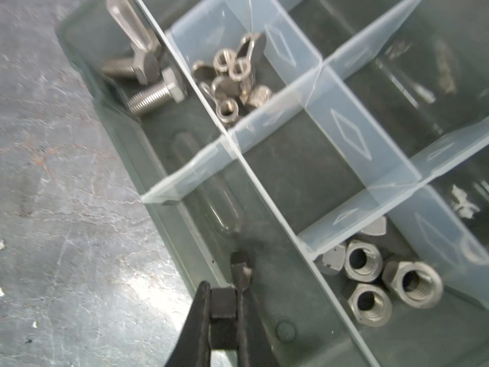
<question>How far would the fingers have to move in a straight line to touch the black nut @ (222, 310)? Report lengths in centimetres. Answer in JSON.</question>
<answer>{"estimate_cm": 1.7}</answer>
